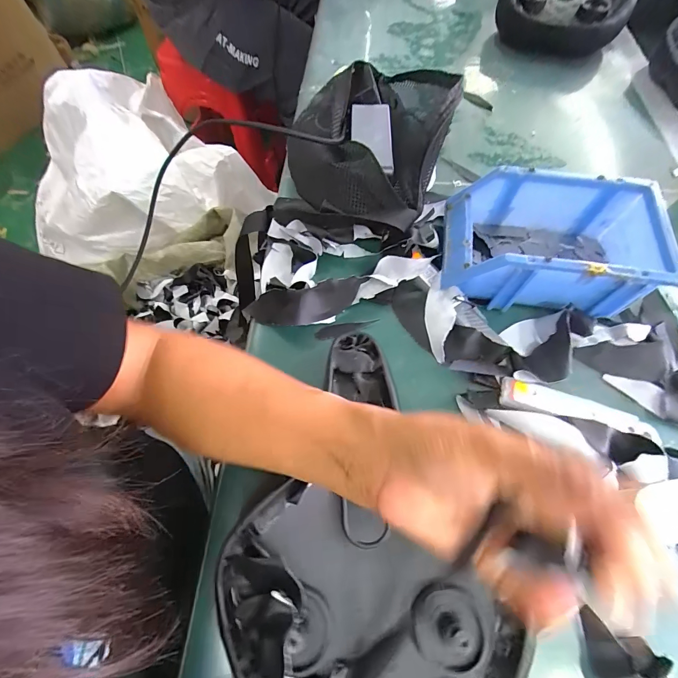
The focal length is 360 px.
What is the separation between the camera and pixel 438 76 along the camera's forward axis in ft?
1.633

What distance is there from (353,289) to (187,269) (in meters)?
0.625

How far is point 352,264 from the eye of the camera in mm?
403

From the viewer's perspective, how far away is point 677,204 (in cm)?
47.1

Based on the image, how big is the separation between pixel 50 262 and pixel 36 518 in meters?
0.155

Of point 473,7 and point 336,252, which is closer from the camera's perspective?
point 336,252

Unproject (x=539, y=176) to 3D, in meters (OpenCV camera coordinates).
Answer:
(0.194, -0.159, 0.353)

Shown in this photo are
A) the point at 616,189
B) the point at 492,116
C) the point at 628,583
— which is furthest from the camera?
the point at 492,116

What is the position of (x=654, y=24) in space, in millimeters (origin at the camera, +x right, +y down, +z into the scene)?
(575, -577, 666)

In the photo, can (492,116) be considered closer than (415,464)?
No

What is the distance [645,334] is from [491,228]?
6.99 inches

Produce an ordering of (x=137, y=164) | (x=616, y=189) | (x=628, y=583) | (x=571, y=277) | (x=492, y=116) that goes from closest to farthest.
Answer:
(x=628, y=583) → (x=571, y=277) → (x=616, y=189) → (x=492, y=116) → (x=137, y=164)

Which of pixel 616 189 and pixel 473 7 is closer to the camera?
pixel 616 189

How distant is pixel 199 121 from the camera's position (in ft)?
4.357

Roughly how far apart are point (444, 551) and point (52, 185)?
1424mm

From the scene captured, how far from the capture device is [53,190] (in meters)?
1.046

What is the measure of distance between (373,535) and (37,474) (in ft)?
0.637

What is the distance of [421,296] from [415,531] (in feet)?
0.807

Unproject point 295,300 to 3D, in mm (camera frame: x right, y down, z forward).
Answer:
(-44, -38, 346)

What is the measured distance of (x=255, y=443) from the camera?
22.3cm

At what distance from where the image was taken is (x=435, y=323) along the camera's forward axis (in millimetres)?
352

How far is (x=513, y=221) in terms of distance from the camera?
1.329 ft

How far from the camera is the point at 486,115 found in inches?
20.98
